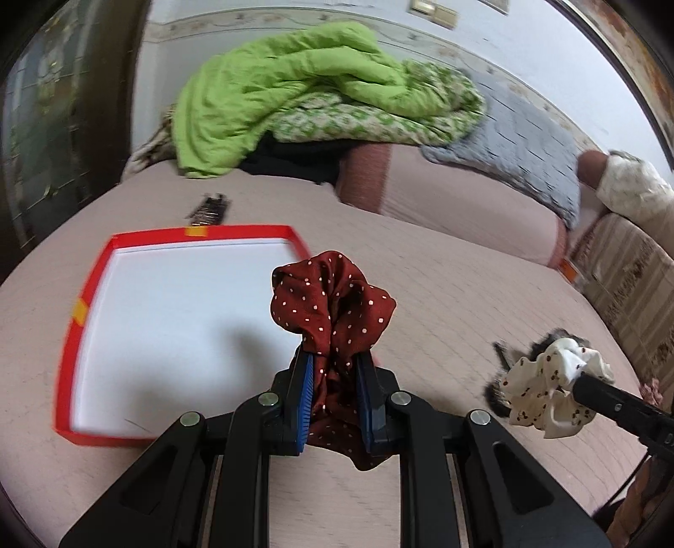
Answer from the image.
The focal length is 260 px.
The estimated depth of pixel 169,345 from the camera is 187 mm.
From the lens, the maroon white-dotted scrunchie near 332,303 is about 114 mm away.
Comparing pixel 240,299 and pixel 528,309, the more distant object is pixel 528,309.
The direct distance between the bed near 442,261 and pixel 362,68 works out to 507 mm.
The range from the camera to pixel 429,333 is 298 mm.
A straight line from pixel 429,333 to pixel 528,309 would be 289 mm long.
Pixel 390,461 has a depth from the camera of 164 mm.
